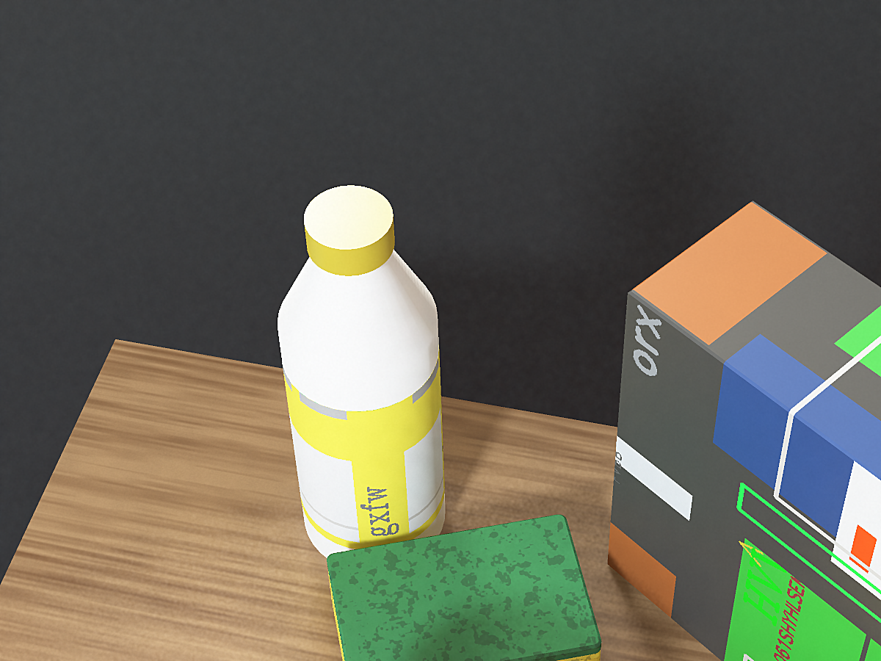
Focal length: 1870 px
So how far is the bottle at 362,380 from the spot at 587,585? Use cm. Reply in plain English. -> My estimate is 14.4 cm.
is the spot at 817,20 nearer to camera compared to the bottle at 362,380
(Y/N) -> N
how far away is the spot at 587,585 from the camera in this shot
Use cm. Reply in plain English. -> I'd estimate 73.2 cm.
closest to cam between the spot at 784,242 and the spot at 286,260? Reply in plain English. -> The spot at 784,242, it seems.
